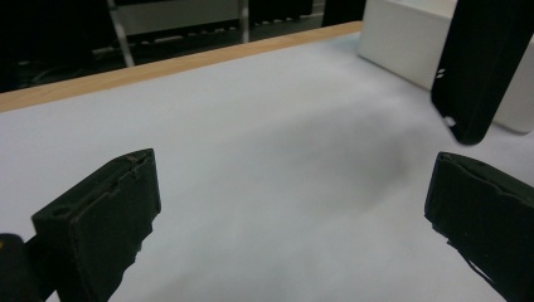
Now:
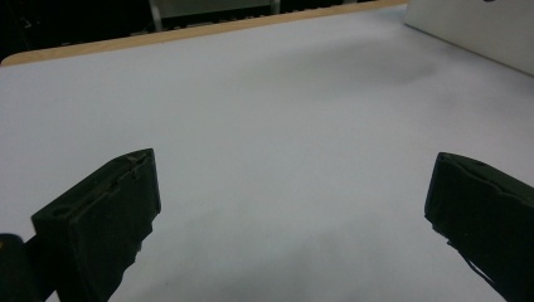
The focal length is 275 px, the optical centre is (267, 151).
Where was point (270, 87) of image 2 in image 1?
[217, 141]
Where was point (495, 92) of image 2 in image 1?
[441, 133]
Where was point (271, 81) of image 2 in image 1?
[219, 132]
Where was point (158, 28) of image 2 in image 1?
[123, 45]
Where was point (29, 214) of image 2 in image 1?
out of view
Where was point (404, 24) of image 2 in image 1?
[358, 56]
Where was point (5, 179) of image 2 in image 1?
out of view
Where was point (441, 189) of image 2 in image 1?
on the gripper
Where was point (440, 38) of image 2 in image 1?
[392, 70]
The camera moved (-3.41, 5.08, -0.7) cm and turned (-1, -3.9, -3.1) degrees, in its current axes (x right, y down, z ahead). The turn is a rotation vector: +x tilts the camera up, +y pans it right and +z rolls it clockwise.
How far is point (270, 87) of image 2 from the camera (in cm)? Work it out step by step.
In image 1: (217, 141)
Lens distortion: small
Without the rotation = (217, 141) rotated by (1, 3.9, 3.1) degrees = (237, 134)
Disparity in y = 134 − 87 = 47 px
Pixels from centre = 134 − 151 = -17 px
Depth = (focal length × move down − pixels from centre × move ahead) ÷ disparity = (275 × 5.08 − (-17) × (-0.7)) ÷ 47 = (1397 − 11.9) ÷ 47 = 1385.1 ÷ 47 = 29.5 cm
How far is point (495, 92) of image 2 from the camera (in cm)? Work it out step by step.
In image 1: (441, 133)
Lens distortion: small
Without the rotation = (441, 133) rotated by (1, 3.9, 3.1) degrees = (470, 138)
Disparity in y = 138 − 92 = 46 px
Pixels from centre = 138 − 151 = -13 px
Depth = (focal length × move down − pixels from centre × move ahead) ÷ disparity = (275 × 5.08 − (-13) × (-0.7)) ÷ 46 = (1397 − 9.1) ÷ 46 = 1387.9 ÷ 46 = 30.2 cm
